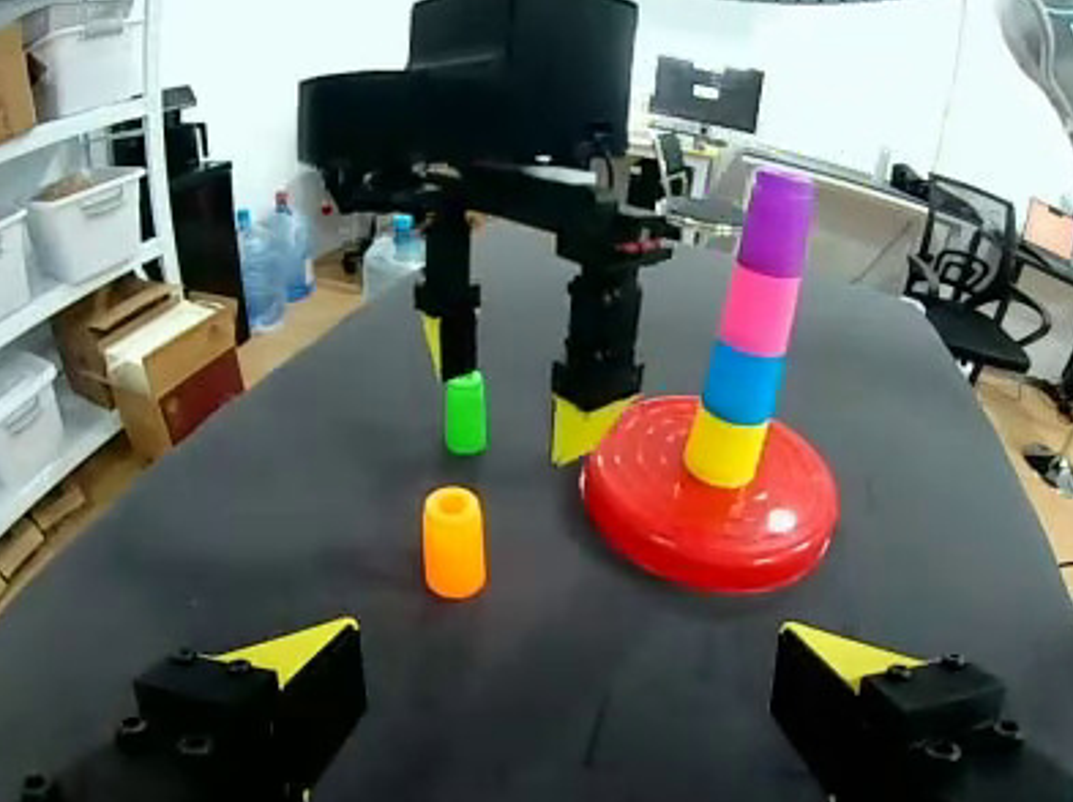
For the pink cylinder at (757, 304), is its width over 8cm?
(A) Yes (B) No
(B)

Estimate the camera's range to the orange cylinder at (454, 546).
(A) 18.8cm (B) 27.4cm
(B)

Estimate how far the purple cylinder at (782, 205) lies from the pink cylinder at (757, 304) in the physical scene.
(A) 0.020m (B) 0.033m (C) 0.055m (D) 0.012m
(C)

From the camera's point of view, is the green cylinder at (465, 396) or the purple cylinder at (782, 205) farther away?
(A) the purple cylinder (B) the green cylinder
(B)

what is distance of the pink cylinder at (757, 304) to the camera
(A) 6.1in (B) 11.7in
(B)

